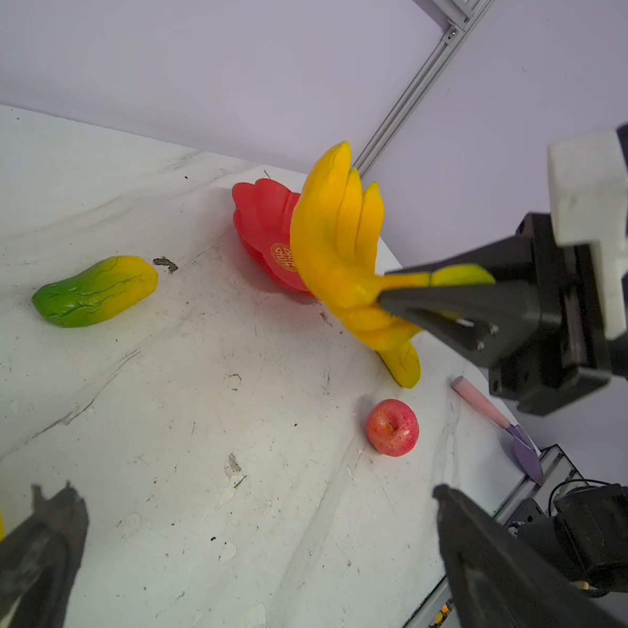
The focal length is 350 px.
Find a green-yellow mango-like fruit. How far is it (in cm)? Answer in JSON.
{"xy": [79, 302], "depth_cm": 32.5}
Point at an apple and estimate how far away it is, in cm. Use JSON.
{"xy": [393, 426], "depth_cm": 42.0}
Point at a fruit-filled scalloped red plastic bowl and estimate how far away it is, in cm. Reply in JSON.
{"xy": [264, 201], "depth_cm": 60.9}
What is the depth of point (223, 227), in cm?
56.2
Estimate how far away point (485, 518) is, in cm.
8.0
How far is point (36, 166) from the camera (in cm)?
44.6
